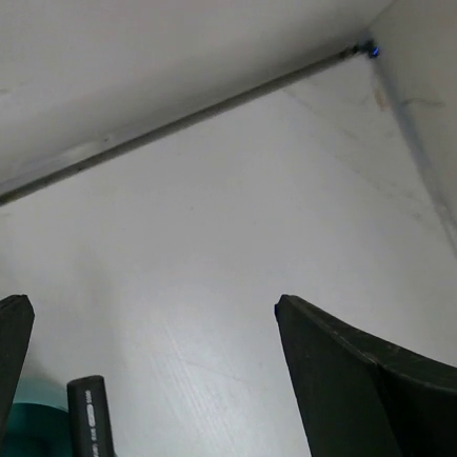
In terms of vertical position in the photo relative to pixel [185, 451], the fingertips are further up.
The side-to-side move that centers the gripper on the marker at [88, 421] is 2 in left.
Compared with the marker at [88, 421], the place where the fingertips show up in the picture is higher.
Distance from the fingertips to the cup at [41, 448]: 8 in.
